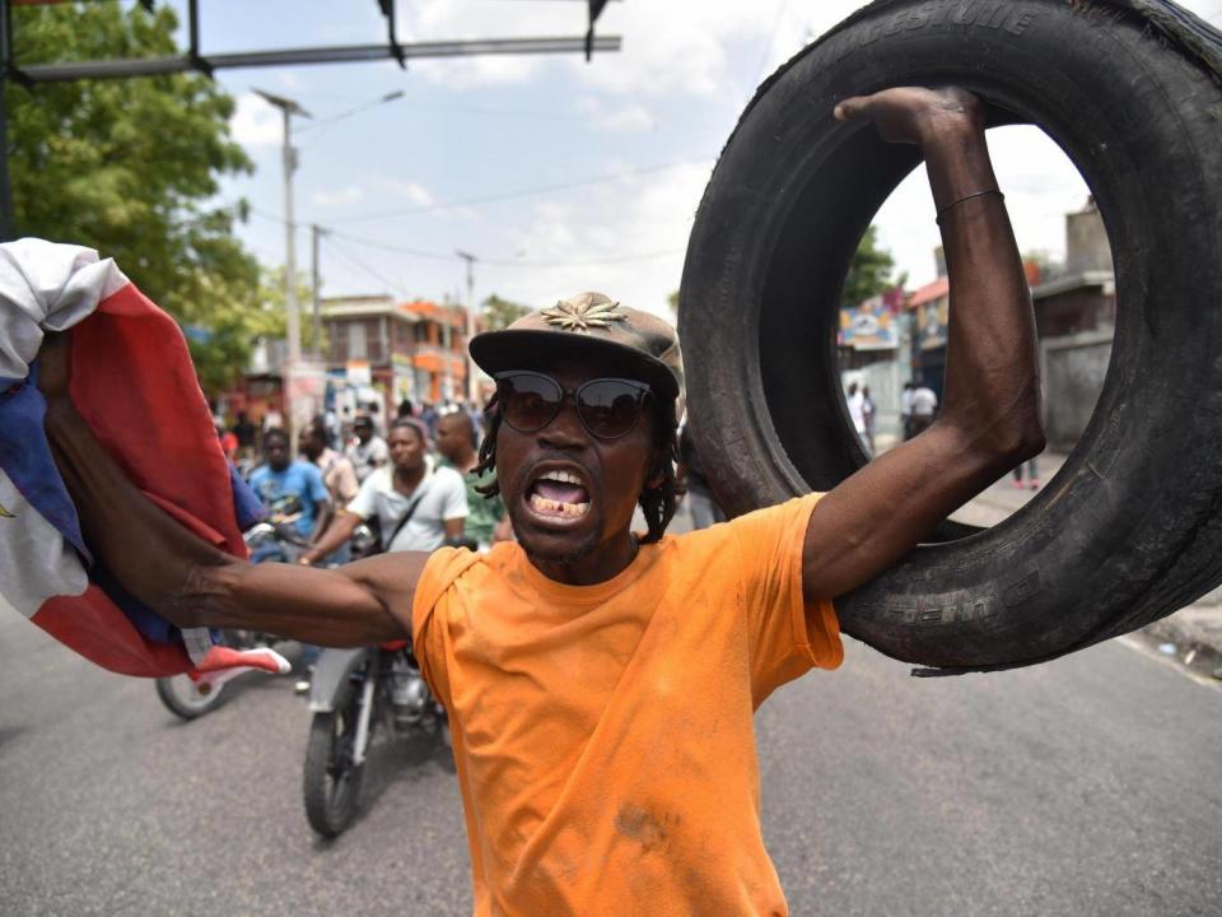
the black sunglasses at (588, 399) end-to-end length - 14 cm
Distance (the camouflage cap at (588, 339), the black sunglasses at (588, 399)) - 6 cm
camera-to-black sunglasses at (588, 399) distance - 111 cm
